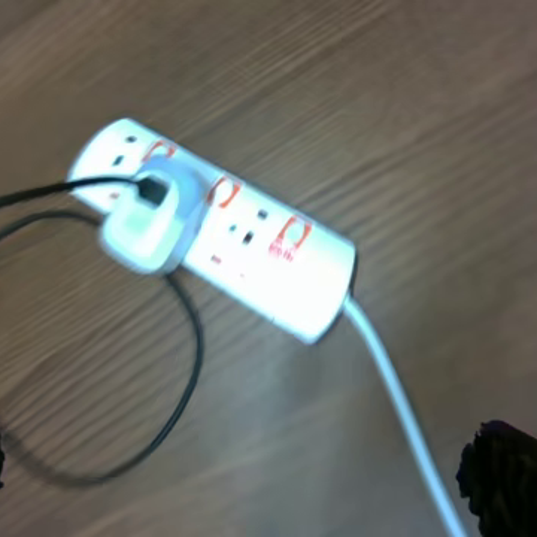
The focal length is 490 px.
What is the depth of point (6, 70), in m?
0.39
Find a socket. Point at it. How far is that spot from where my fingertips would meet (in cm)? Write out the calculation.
Where the fingertips would meet: at (240, 444), depth ≈ 9.5 cm
Socket: at (267, 254), depth ≈ 30.4 cm
Forward = object depth - fingertip depth = 30.4 - 9.5 = 20.9 cm
Right of the fingertips ≈ 1.6 cm
Down from the fingertips ≈ -4.2 cm
Straight-line distance = √(forward² + right² + down²) = √(20.9² + 1.6² + (-4.2)²) = 21.4 cm
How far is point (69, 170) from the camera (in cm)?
37.0
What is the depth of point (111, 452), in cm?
34.1
